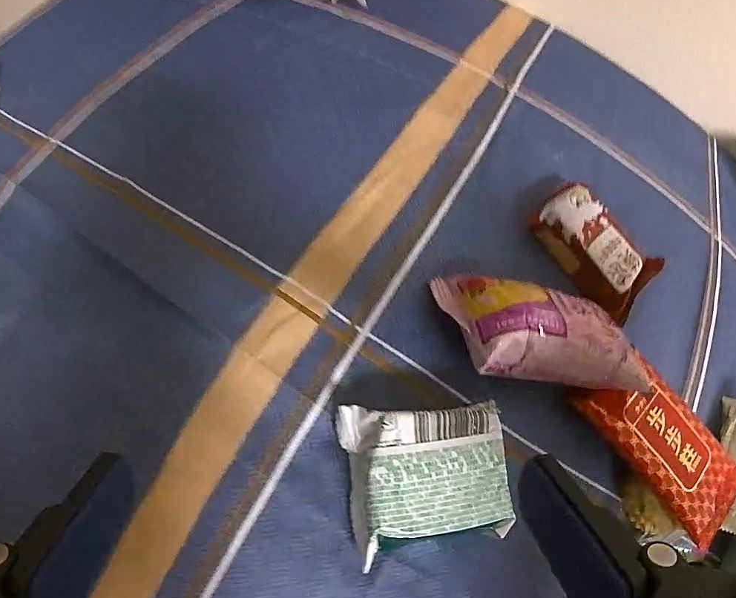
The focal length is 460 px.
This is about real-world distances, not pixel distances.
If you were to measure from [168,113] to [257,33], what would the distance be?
0.340 feet

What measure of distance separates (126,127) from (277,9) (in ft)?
0.549

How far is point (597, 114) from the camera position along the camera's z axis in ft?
1.037

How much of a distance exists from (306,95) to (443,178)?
104 mm

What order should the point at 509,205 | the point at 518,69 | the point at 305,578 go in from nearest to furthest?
1. the point at 305,578
2. the point at 509,205
3. the point at 518,69

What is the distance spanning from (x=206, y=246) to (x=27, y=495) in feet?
0.515

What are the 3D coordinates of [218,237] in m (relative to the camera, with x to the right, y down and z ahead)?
(-0.076, -0.032, 0.224)

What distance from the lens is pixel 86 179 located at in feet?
0.751

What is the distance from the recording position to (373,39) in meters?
0.310

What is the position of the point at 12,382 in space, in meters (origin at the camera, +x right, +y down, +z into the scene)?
(-0.179, 0.040, 0.177)

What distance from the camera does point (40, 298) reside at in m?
0.197

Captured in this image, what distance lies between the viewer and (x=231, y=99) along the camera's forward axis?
0.266m

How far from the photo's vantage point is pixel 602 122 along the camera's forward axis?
1.027ft

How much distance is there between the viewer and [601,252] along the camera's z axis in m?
0.230

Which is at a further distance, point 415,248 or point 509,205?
point 509,205

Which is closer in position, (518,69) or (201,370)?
(201,370)

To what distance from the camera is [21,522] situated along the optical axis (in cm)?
15.1

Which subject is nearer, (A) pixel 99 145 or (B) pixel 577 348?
(B) pixel 577 348

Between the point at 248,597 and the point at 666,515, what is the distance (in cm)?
20.6

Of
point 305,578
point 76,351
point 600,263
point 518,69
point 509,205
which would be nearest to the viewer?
point 305,578

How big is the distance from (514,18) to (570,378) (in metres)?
0.353

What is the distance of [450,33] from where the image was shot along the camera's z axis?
0.330 metres

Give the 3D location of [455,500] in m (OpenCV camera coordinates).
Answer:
(0.036, 0.080, 0.168)
